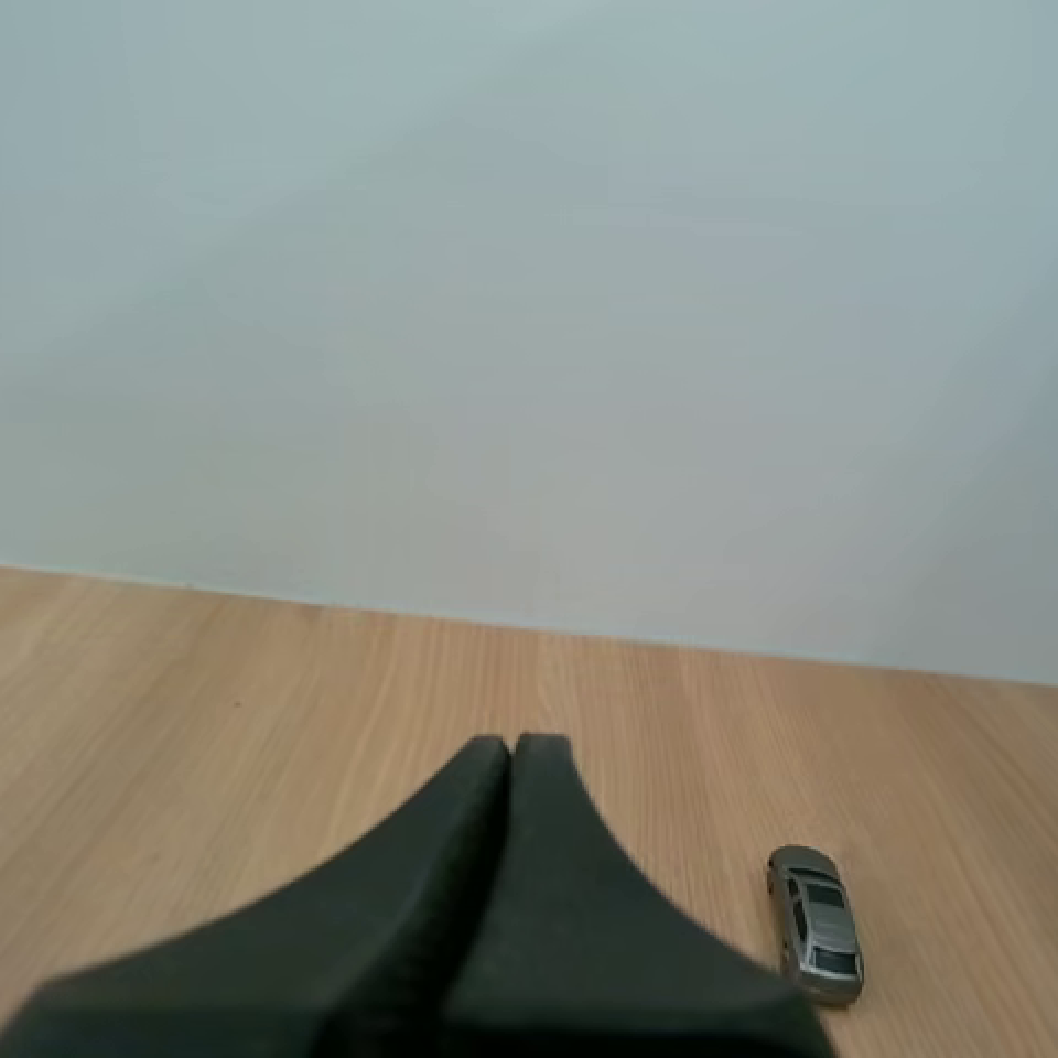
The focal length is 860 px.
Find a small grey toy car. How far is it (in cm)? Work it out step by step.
Pixel: (816, 922)
Opposite edges: (802, 848), (831, 1006)
Size in pixels = √((831 - 802)² + (1006 - 848)²) = 161 px
Real size ≈ 6.1 cm
Depth = focal length × real size / size in pixels = 860 × 6.1 / 161 = 32.6 cm
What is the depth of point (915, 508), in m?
0.492
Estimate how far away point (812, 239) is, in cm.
42.7
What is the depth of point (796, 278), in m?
0.434
